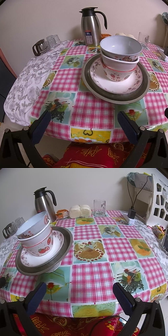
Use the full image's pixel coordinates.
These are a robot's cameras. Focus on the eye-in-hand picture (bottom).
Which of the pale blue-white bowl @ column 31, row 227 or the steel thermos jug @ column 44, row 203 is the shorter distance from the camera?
the pale blue-white bowl
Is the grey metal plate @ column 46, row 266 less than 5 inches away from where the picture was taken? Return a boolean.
false
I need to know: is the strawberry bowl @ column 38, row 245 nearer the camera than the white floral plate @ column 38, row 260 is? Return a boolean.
true
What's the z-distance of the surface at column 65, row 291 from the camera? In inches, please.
about 7.6 inches
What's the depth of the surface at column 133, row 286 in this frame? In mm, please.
about 188 millimeters
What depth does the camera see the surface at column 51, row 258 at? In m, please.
about 0.204 meters
